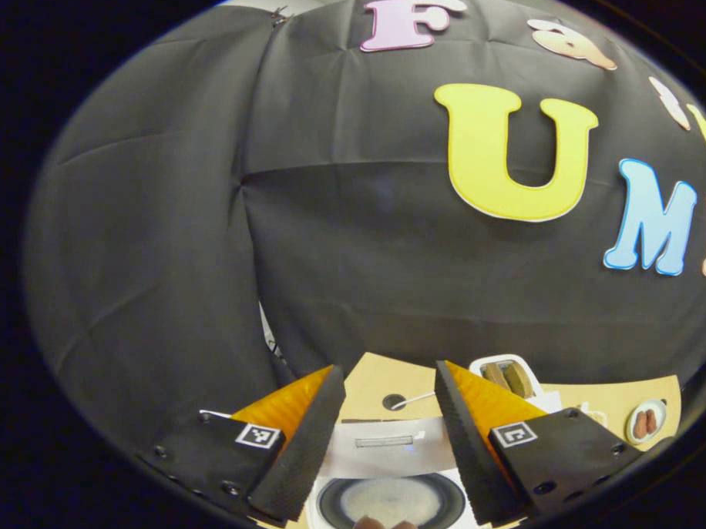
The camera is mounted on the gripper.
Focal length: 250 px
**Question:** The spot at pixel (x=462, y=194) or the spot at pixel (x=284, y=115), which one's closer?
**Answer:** spot at pixel (x=462, y=194)

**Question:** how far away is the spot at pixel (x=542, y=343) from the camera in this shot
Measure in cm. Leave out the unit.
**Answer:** 48.1

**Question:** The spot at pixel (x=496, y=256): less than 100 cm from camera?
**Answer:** yep

